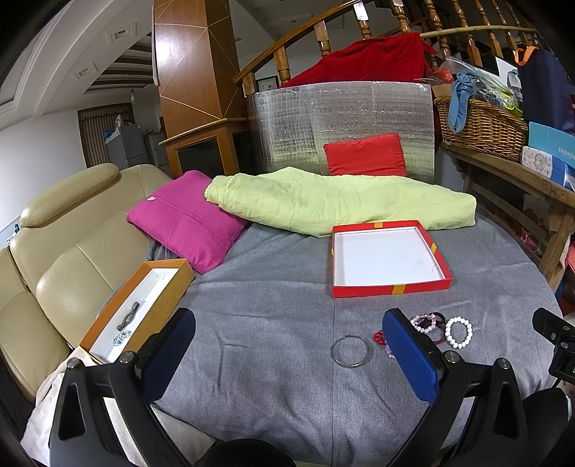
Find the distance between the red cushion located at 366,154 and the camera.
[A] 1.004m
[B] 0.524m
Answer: A
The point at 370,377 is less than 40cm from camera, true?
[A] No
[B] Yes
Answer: B
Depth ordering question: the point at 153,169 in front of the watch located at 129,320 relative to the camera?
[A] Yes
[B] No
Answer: B
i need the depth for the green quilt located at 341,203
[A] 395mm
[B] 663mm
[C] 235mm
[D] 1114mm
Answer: B
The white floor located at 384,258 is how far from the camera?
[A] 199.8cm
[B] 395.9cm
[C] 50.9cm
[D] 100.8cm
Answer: C
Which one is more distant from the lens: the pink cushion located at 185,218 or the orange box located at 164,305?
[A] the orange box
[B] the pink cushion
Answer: B
